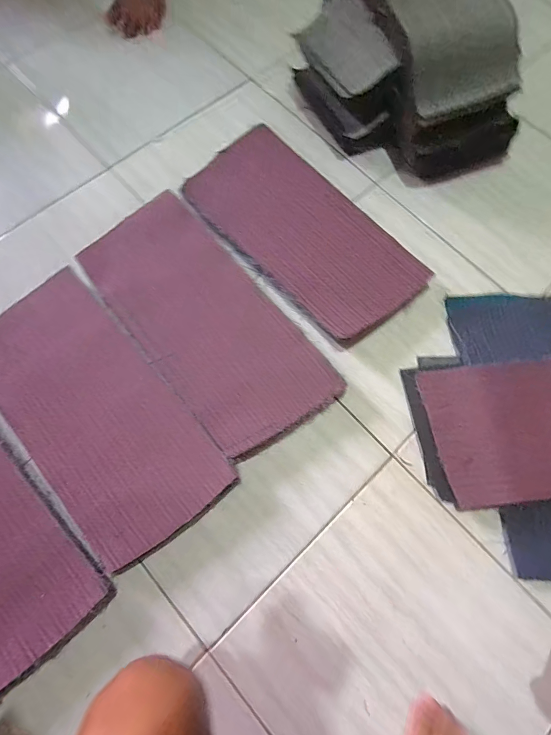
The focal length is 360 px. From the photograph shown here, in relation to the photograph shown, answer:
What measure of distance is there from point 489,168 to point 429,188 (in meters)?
0.14

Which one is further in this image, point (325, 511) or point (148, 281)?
point (148, 281)

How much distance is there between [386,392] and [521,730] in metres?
0.51

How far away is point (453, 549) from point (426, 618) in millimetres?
110

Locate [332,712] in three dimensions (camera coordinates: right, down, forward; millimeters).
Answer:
(80, 483, 501)

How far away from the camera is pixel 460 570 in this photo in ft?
1.85

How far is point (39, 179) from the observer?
0.93 metres

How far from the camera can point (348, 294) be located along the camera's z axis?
65.1 centimetres

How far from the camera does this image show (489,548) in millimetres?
570

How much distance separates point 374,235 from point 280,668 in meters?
0.73

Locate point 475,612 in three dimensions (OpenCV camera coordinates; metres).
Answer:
(0.307, 0.378, 0.550)

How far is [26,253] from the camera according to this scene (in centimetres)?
75.6

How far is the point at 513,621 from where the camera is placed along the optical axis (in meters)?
0.55

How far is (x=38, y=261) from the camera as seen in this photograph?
2.566 feet

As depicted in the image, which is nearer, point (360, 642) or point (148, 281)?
point (360, 642)

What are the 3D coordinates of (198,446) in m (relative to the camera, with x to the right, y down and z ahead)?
(-0.122, 0.125, 0.565)

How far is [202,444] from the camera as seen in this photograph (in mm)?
565

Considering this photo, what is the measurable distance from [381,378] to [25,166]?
983 mm

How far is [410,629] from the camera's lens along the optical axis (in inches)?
21.36

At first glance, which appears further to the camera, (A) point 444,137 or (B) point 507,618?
(A) point 444,137

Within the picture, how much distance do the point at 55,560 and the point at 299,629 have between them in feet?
1.29
